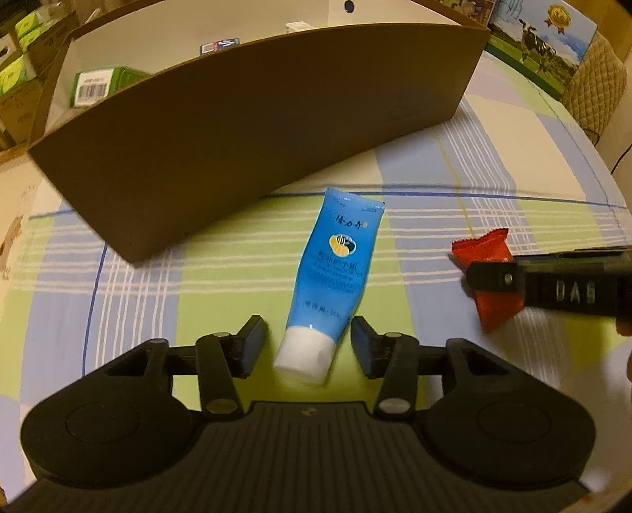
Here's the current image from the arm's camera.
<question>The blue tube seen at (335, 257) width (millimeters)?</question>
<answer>I'd say 39 mm.</answer>
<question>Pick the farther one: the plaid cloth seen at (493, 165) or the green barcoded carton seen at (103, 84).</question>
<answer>I think the plaid cloth.</answer>
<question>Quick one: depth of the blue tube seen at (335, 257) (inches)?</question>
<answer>The camera is 6.6 in from the blue tube seen at (335, 257).</answer>
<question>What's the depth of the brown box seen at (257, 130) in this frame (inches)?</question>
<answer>Roughly 5.9 in.</answer>
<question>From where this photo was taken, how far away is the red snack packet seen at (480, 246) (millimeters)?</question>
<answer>About 173 mm.</answer>
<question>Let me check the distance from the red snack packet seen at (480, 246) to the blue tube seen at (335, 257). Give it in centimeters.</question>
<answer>Just about 9.9 cm.</answer>
